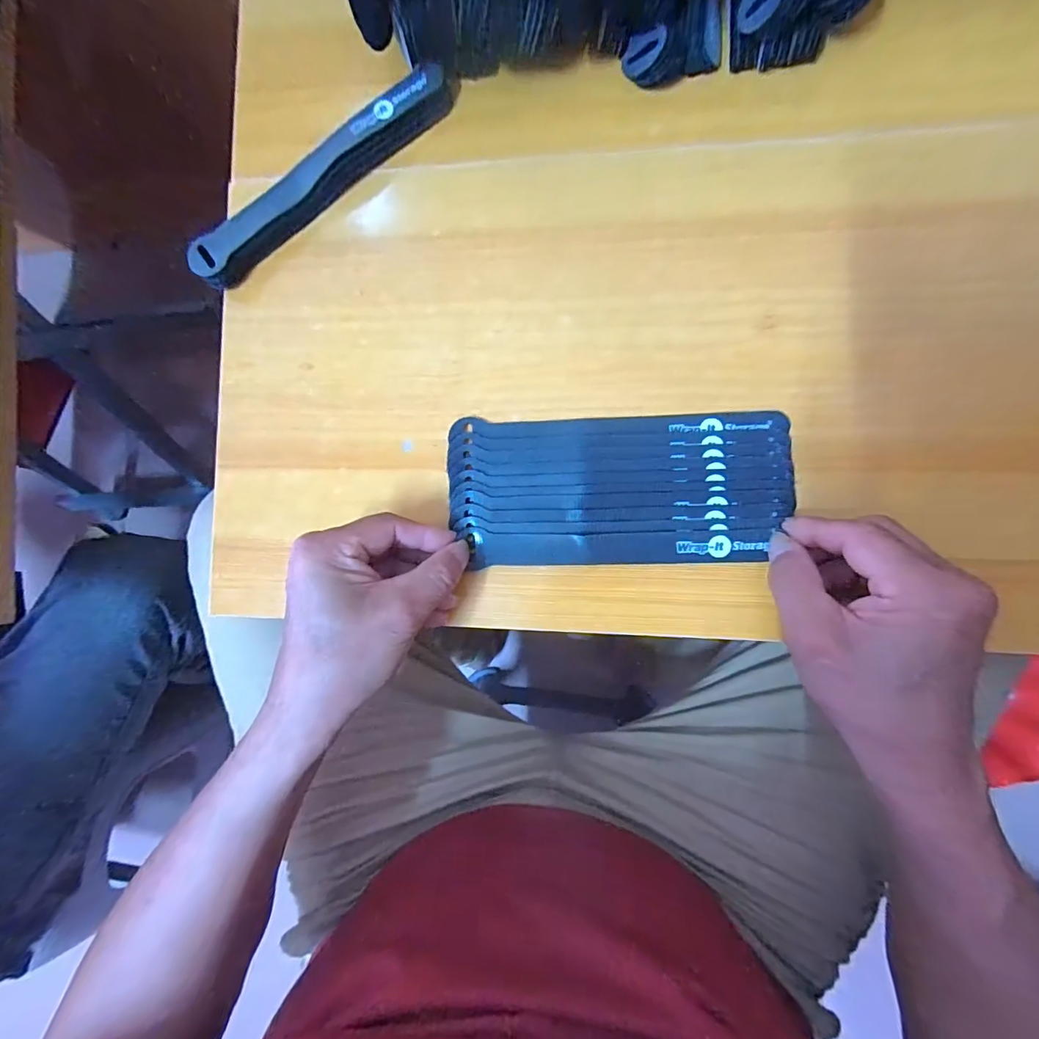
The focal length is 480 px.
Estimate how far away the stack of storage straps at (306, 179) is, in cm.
31.5
